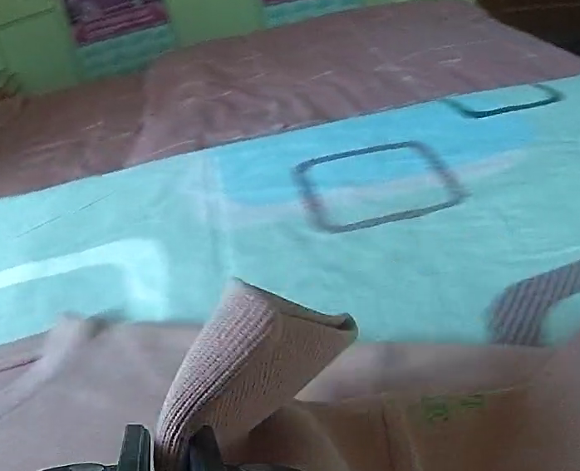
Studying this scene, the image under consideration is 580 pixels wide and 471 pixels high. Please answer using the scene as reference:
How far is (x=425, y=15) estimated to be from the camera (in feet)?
5.529

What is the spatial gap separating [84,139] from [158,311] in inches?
48.11

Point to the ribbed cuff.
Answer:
(253, 365)

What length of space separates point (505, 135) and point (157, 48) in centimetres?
210.0

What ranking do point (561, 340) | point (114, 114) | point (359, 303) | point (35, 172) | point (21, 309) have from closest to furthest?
point (561, 340) → point (359, 303) → point (21, 309) → point (35, 172) → point (114, 114)

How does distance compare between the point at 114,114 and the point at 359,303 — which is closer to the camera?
the point at 359,303

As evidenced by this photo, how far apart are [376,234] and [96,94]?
155.8 cm

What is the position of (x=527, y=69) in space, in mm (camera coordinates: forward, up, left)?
(1171, 339, -492)

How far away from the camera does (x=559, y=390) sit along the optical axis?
0.822 feet

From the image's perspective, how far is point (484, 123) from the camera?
1.666 ft

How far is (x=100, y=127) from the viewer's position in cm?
150.6

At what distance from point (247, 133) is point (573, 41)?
8.481ft

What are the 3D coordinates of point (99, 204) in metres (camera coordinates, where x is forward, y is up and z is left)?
(0.491, 0.026, 0.155)

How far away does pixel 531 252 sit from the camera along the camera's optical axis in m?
0.355

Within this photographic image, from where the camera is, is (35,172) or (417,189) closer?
(417,189)

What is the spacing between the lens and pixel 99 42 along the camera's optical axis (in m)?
2.302

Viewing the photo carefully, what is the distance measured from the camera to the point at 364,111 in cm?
114.2

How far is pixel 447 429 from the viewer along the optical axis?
9.95 inches
